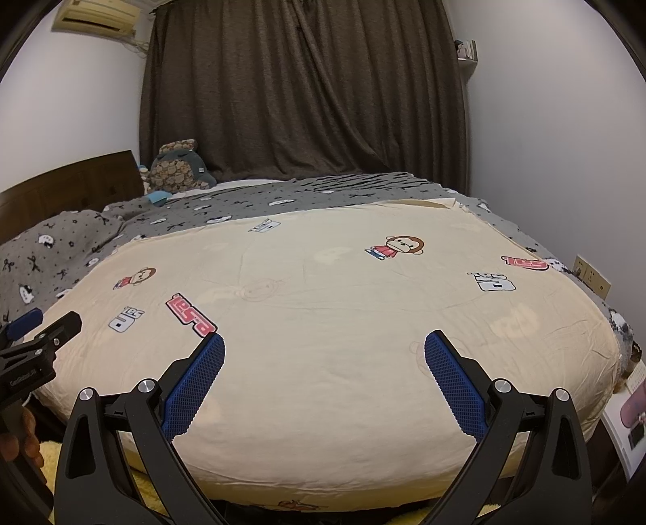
How far is the spot at (457, 236) away from the spot at (339, 430)? I need it in cm. Just the number.
45.4
Is the spot at (339, 430) farther from the camera than the spot at (457, 236)?
no
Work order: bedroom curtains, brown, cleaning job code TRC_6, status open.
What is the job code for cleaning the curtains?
The job code for cleaning the curtains is TRC_6.
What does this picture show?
A bed with a cream cover printed with cartoon figures and lettering stands in a room with dark brown curtains, with black gripper jaws with blue pads in the foreground.
From where the camera stands, is the spot at (434, 128) or the bed near (323, 290) closer?
bed near (323, 290)
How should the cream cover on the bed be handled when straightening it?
Grip it gently by an edge and pull it slowly so the fabric doesn't tear.
